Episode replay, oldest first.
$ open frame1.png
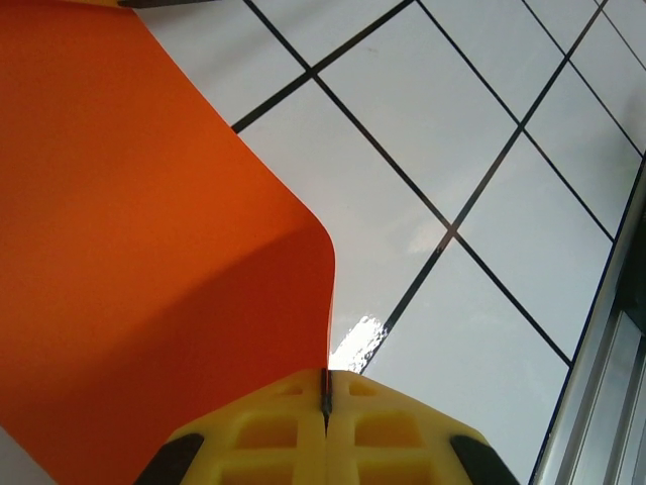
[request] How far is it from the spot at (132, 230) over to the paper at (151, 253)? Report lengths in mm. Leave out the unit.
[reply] 9
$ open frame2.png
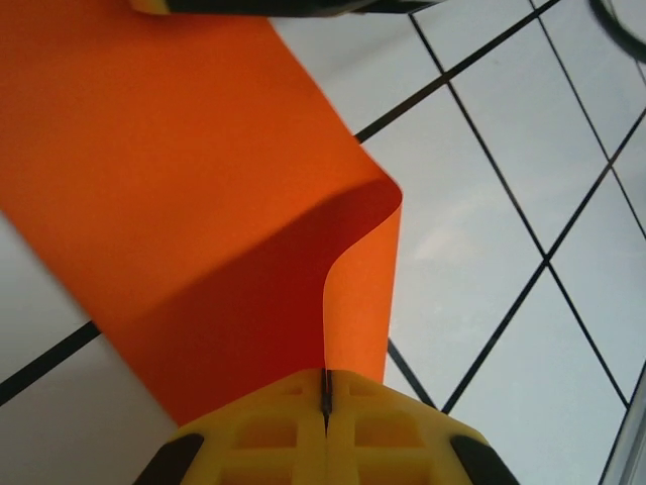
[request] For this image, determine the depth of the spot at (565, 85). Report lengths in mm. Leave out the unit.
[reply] 229
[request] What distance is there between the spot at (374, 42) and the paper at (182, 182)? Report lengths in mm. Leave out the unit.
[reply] 98
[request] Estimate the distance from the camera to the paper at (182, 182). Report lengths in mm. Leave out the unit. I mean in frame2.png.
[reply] 111
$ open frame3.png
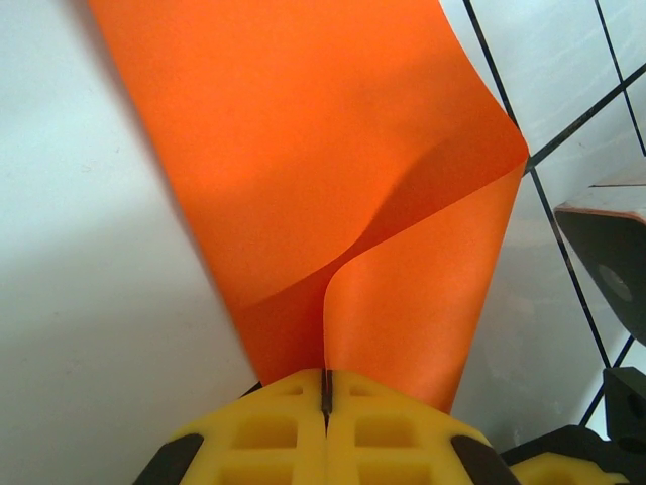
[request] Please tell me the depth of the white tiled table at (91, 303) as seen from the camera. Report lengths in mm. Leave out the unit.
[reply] 74
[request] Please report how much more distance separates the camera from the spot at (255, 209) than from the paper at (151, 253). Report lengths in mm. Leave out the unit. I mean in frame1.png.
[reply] 22
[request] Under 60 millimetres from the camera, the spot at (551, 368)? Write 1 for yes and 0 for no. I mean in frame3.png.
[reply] 0
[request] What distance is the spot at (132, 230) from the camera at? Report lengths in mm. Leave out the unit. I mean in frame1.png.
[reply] 129
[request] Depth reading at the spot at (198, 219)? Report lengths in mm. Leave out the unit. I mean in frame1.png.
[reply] 140
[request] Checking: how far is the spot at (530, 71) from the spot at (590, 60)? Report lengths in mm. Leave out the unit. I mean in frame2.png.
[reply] 73
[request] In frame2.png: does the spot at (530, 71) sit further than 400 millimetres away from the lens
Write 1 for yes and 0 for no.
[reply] 0
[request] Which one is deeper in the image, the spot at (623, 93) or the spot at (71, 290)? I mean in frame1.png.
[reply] spot at (623, 93)
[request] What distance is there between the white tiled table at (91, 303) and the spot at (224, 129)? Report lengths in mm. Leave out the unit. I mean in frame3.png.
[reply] 45
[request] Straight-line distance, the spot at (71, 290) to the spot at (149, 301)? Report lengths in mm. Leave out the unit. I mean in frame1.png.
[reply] 22
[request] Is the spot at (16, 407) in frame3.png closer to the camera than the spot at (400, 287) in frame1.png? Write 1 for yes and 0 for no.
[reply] 1
